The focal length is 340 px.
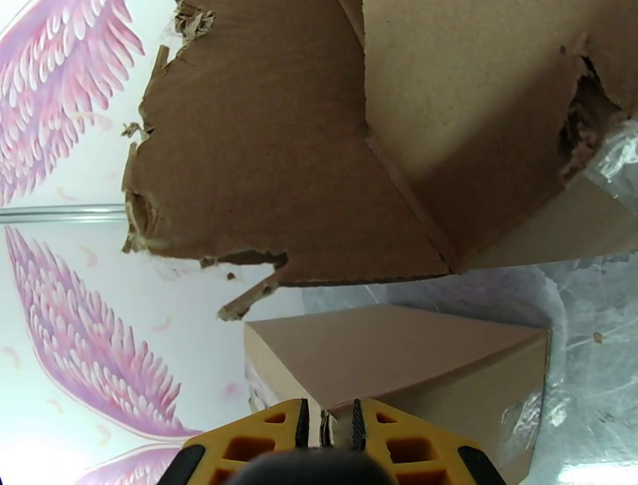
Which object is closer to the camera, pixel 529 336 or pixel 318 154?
pixel 318 154

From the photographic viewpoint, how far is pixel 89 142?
0.447 metres

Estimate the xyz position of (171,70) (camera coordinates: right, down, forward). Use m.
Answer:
(-0.038, -0.042, 0.066)

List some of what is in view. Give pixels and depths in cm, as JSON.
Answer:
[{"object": "box", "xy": [399, 358], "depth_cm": 17.4}]

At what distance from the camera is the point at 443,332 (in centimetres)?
21.8

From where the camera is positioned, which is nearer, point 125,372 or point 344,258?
point 344,258

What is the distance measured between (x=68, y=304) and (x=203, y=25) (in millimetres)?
782

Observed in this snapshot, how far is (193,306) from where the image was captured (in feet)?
2.245

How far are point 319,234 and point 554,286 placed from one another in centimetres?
20.2

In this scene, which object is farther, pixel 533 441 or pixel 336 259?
pixel 533 441

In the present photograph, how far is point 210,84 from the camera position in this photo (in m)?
0.068

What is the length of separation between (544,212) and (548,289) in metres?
0.187

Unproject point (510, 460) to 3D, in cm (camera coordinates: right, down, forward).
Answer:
(12.7, 15.2, 16.8)

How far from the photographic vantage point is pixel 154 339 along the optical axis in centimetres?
63.3

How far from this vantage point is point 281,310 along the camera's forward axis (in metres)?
0.750

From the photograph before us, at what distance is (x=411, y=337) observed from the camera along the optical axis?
21.8 centimetres

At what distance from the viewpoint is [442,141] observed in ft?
0.197

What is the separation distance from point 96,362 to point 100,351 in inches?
1.15
